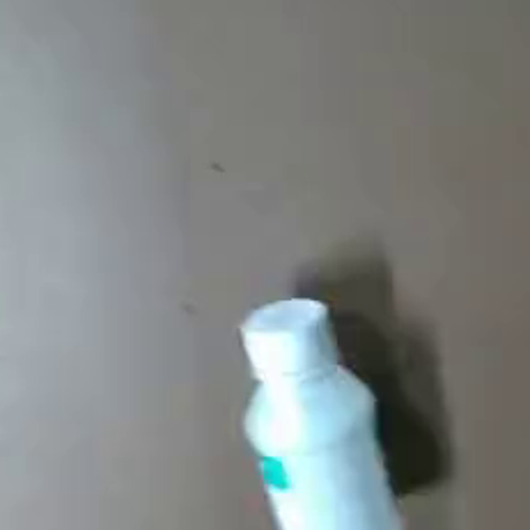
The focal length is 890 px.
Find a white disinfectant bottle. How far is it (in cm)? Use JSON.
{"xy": [310, 414], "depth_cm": 31.8}
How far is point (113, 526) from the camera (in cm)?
40.0
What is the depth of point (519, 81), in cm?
29.6
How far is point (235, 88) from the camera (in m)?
0.307
